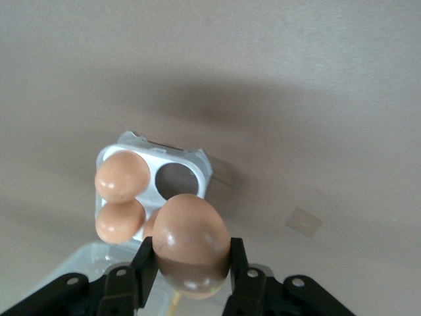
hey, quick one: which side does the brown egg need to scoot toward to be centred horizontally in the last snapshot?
right
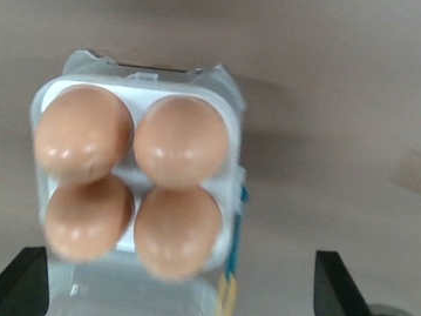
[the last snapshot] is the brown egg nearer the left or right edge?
left
